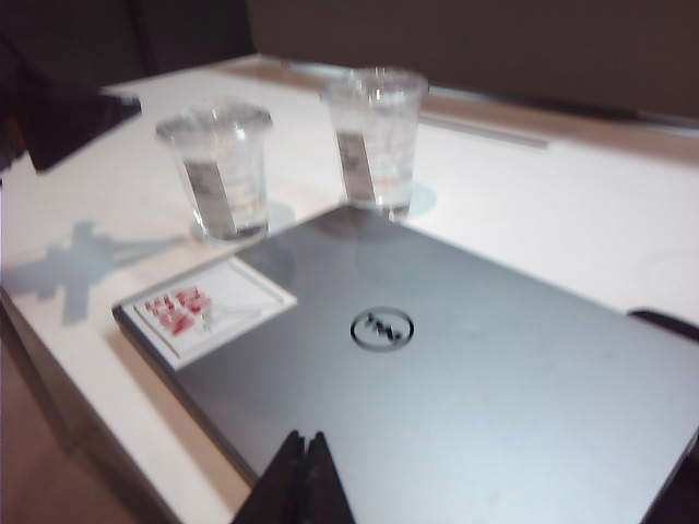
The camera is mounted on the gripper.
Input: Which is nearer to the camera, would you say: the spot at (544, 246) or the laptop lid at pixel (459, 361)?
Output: Of the laptop lid at pixel (459, 361) and the spot at (544, 246), the one nearer the lens is the laptop lid at pixel (459, 361).
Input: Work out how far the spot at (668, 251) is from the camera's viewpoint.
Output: In camera coordinates, the spot at (668, 251) has a depth of 0.407 m.
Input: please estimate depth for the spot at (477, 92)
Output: In camera coordinates, the spot at (477, 92) has a depth of 0.805 m.
